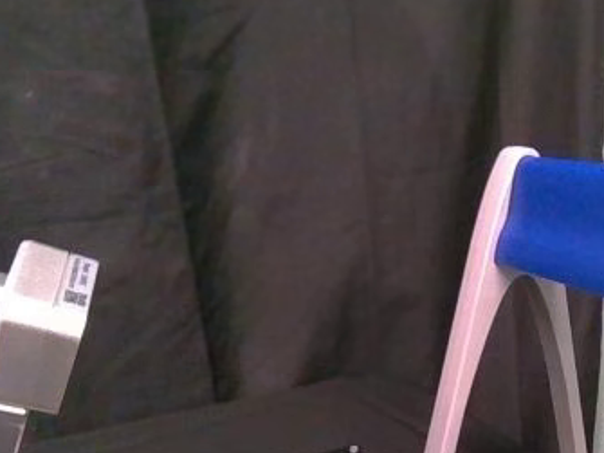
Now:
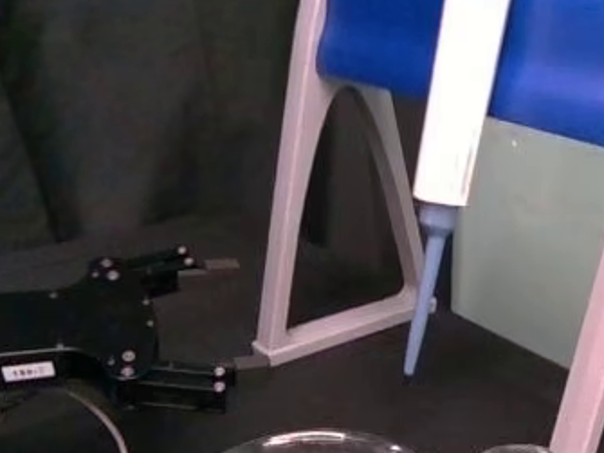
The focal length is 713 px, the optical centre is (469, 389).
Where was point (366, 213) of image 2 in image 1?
[510, 376]
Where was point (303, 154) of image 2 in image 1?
[475, 342]
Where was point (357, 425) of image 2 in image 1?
out of view
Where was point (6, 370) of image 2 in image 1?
out of view
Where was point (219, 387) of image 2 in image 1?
out of view
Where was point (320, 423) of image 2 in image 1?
out of view
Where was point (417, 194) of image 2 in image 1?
out of view
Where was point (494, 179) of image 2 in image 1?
out of view
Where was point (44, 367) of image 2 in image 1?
out of view
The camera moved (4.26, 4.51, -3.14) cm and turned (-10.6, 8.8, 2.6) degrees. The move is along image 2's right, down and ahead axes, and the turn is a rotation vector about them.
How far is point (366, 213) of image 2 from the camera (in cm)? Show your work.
Same point in image 1: (510, 376)
Lens distortion: small
With the camera's turn undone = (510, 376) rotated by (10.6, -8.8, -2.6) degrees = (396, 242)
Shift in x = 396 - 366 = 30 px
Pixels from centre = 396 - 469 = -73 px
Depth = (focal length * move right - pixels from centre * move ahead) / shift = (713 * 4.26 - (-73) * (-3.14)) / 30 = (3037.38 - 229.22) / 30 = 2808.16 / 30 = 93.6 cm
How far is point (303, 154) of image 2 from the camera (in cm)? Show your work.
Same point in image 1: (475, 342)
Lens distortion: small
With the camera's turn undone = (475, 342) rotated by (10.6, -8.8, -2.6) degrees = (358, 207)
Shift in x = 358 - 303 = 55 px
Pixels from centre = 358 - 469 = -111 px
Depth = (focal length * move right - pixels from centre * move ahead) / shift = (713 * 4.26 - (-111) * (-3.14)) / 55 = (3037.38 - 348.54) / 55 = 2688.84 / 55 = 48.9 cm
